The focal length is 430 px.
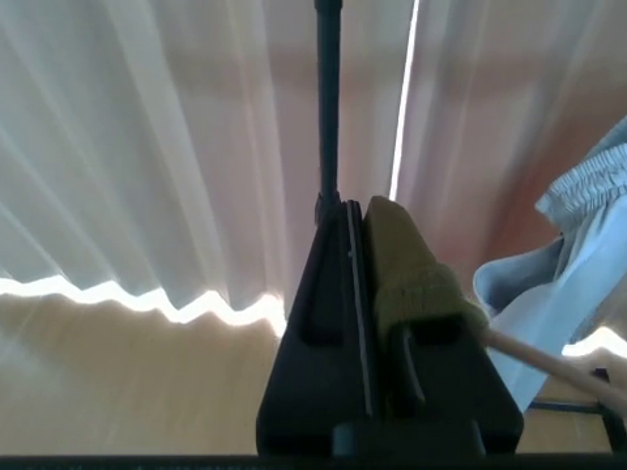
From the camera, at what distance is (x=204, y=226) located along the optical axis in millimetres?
1061

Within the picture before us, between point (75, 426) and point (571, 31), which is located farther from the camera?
point (75, 426)

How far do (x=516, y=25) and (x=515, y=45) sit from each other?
0.029 metres

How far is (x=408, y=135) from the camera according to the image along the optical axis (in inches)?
30.18

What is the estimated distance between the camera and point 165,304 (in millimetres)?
1366

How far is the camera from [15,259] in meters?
1.312

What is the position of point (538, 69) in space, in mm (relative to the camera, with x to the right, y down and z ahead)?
(359, -263, 656)

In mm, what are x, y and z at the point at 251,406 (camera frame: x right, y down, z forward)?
(-167, 465, 1152)

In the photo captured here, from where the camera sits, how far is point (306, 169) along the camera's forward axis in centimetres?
86.8

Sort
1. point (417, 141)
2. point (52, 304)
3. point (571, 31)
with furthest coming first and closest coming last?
point (52, 304)
point (417, 141)
point (571, 31)

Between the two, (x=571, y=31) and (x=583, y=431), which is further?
(x=583, y=431)

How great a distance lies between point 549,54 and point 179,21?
590 millimetres

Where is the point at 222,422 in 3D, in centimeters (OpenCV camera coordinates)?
(-24.0, 49.9, 113.5)

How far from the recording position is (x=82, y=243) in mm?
1215

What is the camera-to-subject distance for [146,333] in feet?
4.295

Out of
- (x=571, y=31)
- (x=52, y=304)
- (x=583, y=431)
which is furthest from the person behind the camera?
(x=52, y=304)

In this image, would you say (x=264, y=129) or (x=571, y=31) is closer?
(x=571, y=31)

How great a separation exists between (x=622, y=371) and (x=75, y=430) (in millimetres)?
1499

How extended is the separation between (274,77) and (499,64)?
0.371 meters

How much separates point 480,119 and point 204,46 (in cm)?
48.7

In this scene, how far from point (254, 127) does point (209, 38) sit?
0.569 ft

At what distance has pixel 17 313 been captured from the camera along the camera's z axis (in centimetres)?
137.4

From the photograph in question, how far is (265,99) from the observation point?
2.534 feet
